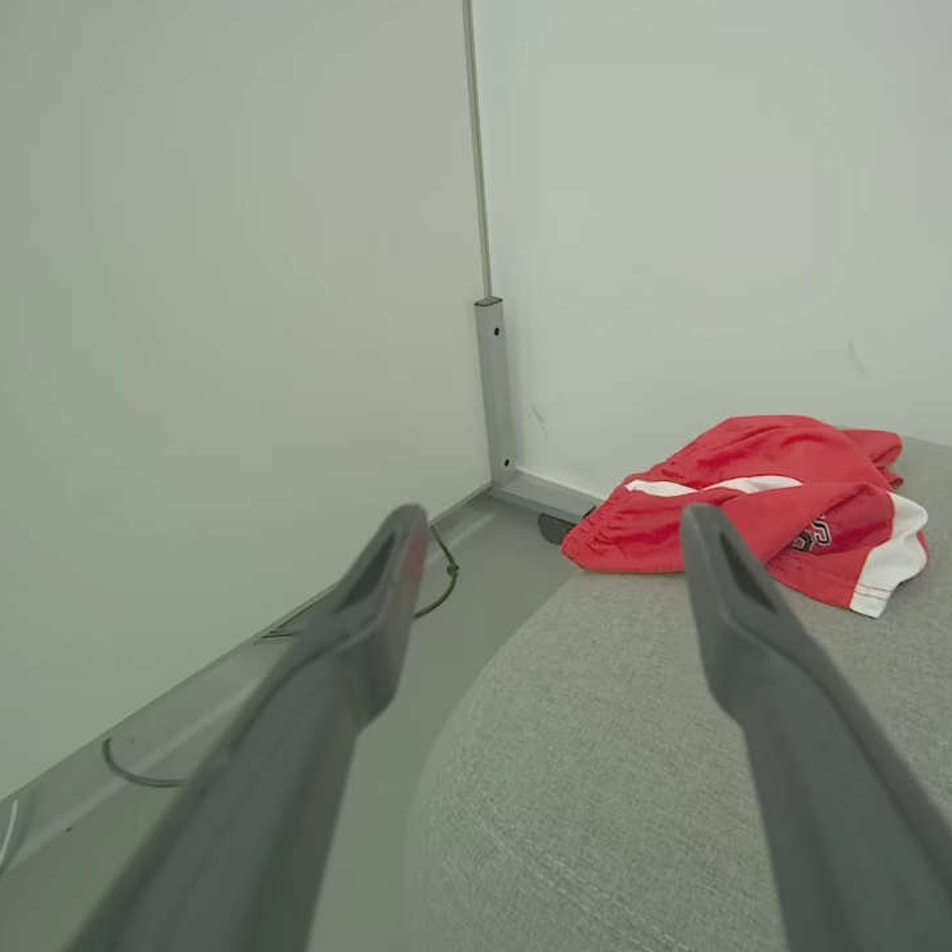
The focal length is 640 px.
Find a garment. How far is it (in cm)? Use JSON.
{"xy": [759, 511], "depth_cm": 37.7}
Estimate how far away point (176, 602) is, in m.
0.65
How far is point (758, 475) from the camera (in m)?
0.43
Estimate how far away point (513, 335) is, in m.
0.97
